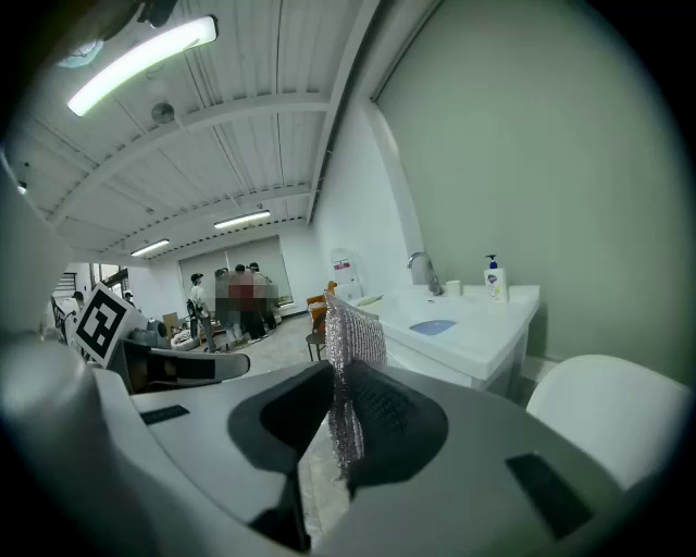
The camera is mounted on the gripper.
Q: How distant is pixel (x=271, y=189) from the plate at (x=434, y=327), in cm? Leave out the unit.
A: 327.1
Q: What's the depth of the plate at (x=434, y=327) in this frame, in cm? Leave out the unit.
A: 74.1
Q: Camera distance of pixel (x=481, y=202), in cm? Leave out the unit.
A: 66.3
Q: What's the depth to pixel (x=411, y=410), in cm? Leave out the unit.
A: 5.4
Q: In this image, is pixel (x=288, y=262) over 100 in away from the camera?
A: yes
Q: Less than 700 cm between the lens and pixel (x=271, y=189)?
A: yes
